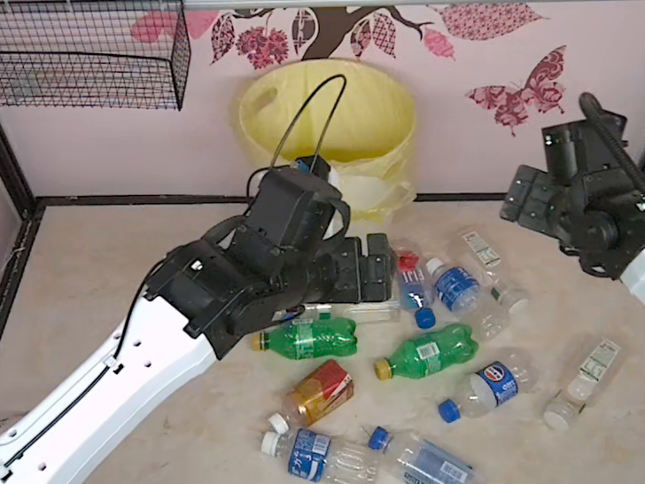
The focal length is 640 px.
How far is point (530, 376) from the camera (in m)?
0.960
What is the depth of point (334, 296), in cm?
63.1
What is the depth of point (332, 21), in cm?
101.0
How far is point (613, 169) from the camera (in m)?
0.591
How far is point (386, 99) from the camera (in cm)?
102.2
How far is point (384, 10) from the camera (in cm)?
99.9
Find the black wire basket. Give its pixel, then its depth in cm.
(108, 25), 94.3 cm
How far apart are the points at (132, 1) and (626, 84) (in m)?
0.838
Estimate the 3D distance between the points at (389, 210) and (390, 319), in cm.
19.8
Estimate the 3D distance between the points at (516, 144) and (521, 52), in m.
0.185
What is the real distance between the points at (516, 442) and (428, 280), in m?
0.282
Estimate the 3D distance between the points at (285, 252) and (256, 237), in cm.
2.7
